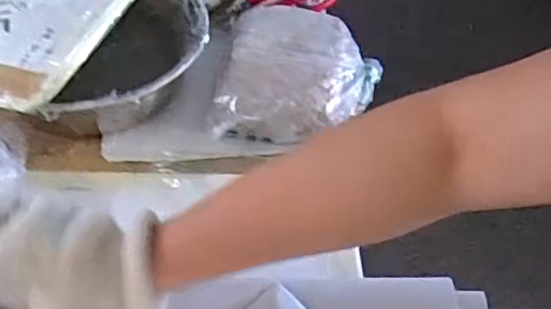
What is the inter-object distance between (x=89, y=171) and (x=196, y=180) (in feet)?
0.31

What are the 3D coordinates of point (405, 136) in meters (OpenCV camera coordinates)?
(0.071, -0.010, 0.334)

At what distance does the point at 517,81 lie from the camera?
12.40 inches

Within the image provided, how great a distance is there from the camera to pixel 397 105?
35.4cm

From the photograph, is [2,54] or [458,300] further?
[2,54]

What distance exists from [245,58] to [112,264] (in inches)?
10.66

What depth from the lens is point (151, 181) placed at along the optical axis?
21.19 inches

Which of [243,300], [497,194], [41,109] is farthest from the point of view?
[41,109]

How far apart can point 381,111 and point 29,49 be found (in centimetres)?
32.6

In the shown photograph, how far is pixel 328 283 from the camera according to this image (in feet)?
1.49

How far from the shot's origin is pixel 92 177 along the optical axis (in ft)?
1.76

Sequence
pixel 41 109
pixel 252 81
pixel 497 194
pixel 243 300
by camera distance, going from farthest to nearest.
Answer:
1. pixel 252 81
2. pixel 41 109
3. pixel 243 300
4. pixel 497 194

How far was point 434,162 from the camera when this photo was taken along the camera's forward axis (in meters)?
0.34

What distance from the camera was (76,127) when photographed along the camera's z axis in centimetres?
55.4

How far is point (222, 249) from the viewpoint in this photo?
356mm

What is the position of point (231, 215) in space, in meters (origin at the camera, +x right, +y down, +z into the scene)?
(-0.025, 0.035, 0.350)

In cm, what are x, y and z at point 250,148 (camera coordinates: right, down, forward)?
(-2.3, -0.6, 56.6)

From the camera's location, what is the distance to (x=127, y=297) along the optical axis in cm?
35.6

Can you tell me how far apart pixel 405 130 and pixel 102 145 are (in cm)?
31.9

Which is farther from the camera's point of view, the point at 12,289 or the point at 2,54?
the point at 2,54

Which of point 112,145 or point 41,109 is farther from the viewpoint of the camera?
point 112,145

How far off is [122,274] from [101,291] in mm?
16

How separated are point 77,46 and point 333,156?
29.2cm
